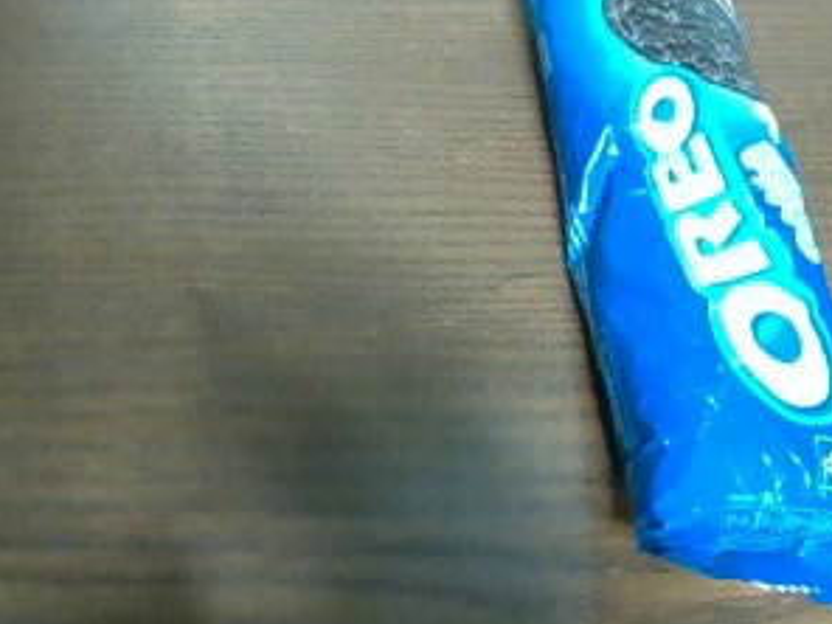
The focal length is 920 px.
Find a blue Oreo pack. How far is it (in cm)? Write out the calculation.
Pixel: (695, 265)
Endpoints: (575, 285), (804, 216)
Span in the image = √((804 - 575)² + (285 - 216)²) = 239 px
True span ≈ 5.1 cm
Distance from the camera = focal length × true span / span in the image = 920 × 5.1 / 239 = 19.6 cm
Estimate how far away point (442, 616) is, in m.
0.180
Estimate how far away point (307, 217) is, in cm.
22.2
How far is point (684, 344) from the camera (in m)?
0.182
